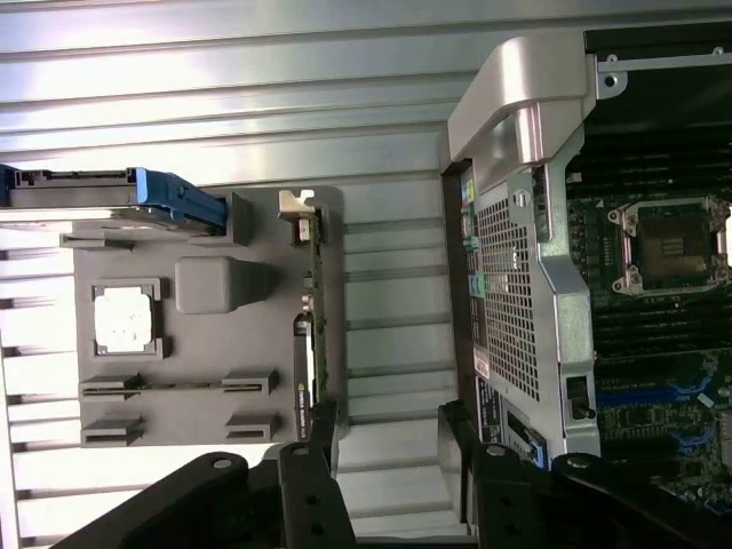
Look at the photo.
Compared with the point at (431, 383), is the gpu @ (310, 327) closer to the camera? yes
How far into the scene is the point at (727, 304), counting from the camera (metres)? Roughly 0.355 m.
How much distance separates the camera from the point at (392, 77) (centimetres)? The depth is 36.8 cm.
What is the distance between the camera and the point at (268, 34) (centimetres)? About 36.6 cm.
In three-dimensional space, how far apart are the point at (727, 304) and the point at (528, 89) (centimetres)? Around 28.4 cm.
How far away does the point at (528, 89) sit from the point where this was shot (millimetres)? Looks like 204 mm.
